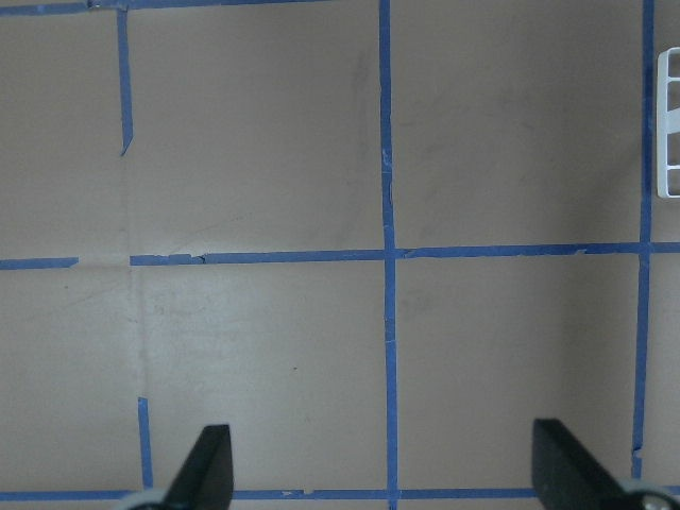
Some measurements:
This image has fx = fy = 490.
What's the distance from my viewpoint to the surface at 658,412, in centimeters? 47.5 cm
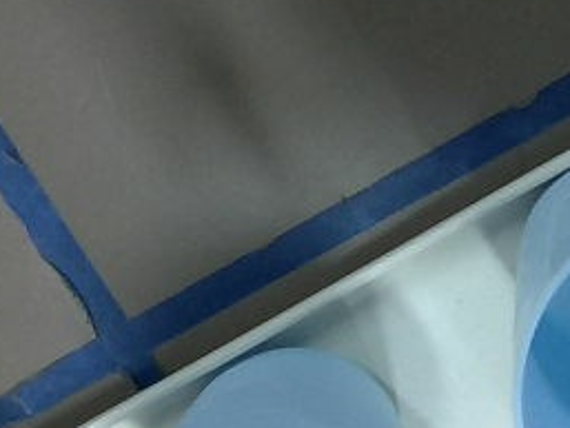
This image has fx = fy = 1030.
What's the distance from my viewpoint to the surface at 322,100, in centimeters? 26.2 cm
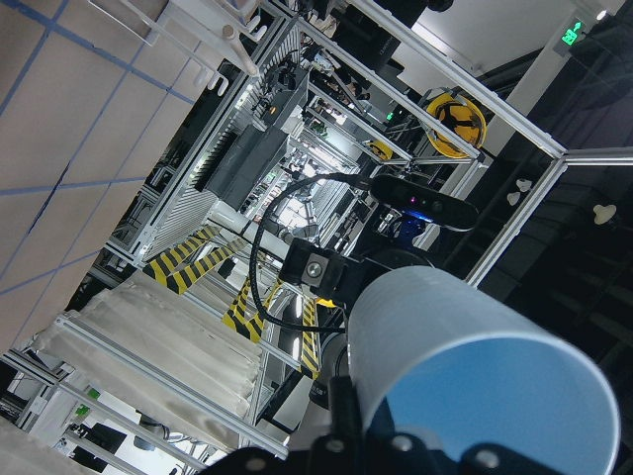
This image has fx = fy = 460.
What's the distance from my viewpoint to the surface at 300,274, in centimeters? 27.4 cm
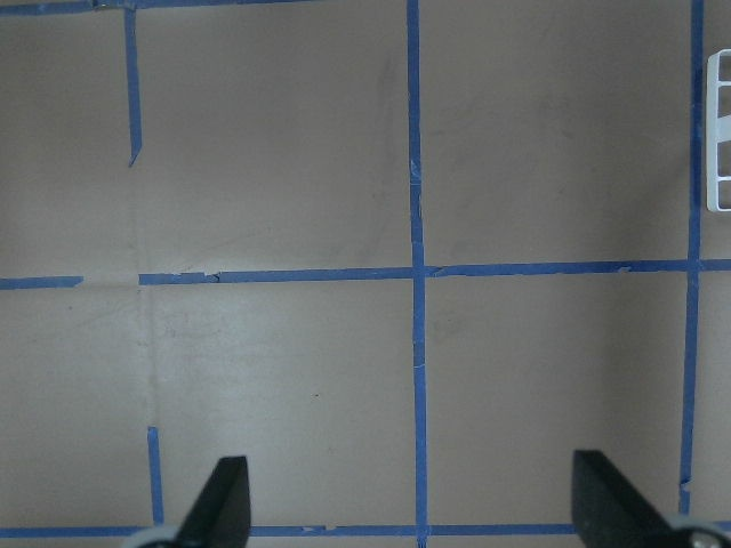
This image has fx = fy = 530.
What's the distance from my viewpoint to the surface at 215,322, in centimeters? 47.9 cm
